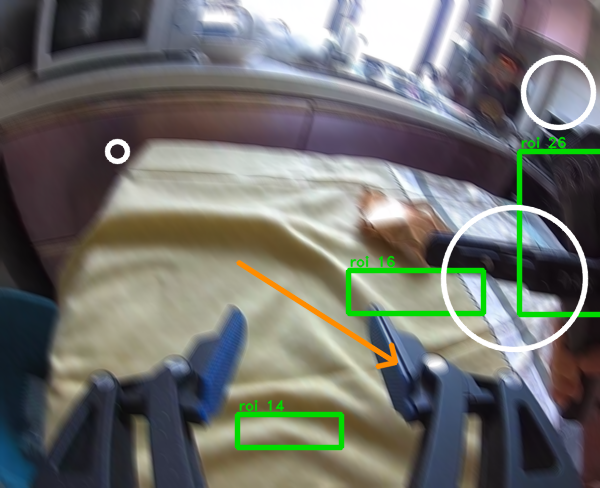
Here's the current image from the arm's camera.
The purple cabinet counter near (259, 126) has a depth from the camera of 545 mm.
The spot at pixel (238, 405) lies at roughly 127 mm from the camera.
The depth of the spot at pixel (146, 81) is 364 mm.
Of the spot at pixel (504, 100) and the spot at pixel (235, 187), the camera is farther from the spot at pixel (504, 100).
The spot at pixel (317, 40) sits 867 mm from the camera.
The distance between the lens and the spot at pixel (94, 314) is 137 mm.
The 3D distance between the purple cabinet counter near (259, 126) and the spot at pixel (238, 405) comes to 543 mm.
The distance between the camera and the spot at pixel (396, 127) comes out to 718 mm.
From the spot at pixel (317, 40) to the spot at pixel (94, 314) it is 1150 mm.
